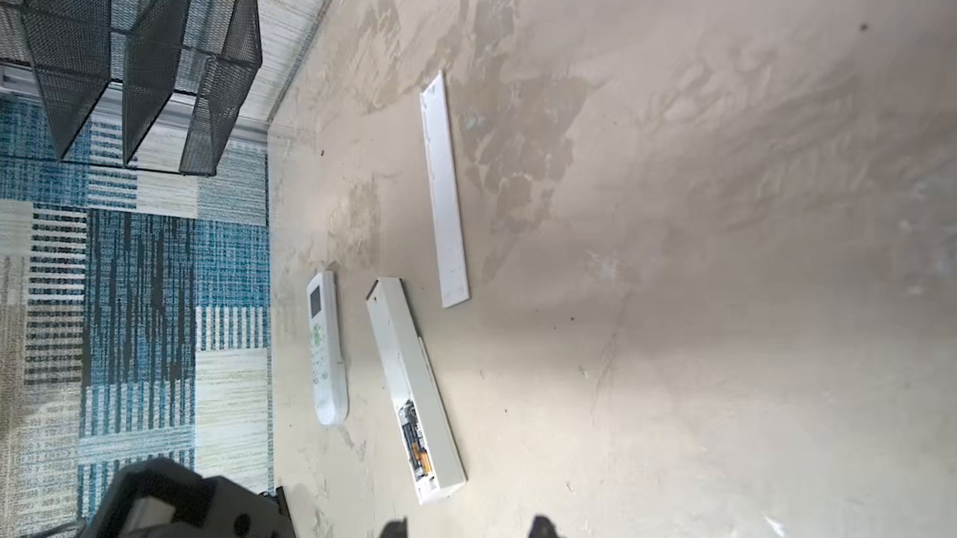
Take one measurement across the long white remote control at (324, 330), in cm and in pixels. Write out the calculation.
Physical span ~ 14.8 cm
Edge pixels: (319, 272), (333, 424)
Span in the image = sqrt((333 - 319)**2 + (424 - 272)**2) = 153 px
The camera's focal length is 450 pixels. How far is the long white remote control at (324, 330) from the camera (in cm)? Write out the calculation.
Distance = focal length * physical span / span in the image = 450 * 14.8 / 153 = 43.5 cm
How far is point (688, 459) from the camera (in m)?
0.171
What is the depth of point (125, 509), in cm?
12.3
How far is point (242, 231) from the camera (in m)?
0.807
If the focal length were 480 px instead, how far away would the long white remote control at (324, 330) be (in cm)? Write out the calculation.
Distance = focal length * physical span / span in the image = 480 * 14.8 / 153 = 46.4 cm
